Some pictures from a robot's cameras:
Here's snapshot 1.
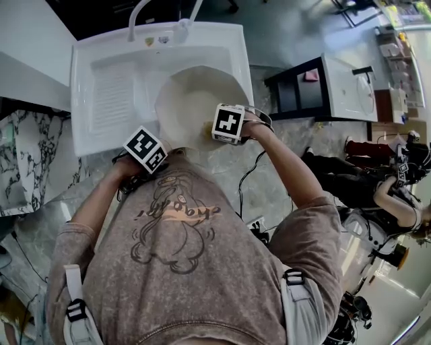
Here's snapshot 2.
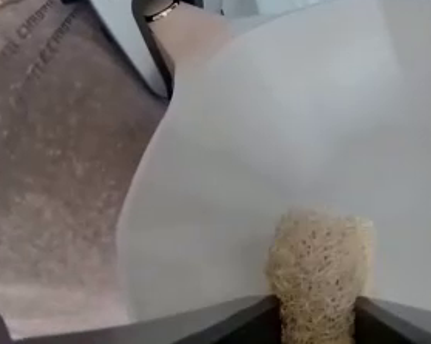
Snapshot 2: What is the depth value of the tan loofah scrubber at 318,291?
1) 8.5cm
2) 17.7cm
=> 1
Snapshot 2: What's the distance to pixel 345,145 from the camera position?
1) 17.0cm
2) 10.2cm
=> 1
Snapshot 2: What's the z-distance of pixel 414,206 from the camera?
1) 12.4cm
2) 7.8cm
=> 1
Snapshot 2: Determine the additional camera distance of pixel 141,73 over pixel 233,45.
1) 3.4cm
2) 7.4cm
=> 1
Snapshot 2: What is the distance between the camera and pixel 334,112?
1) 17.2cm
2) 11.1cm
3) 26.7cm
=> 1
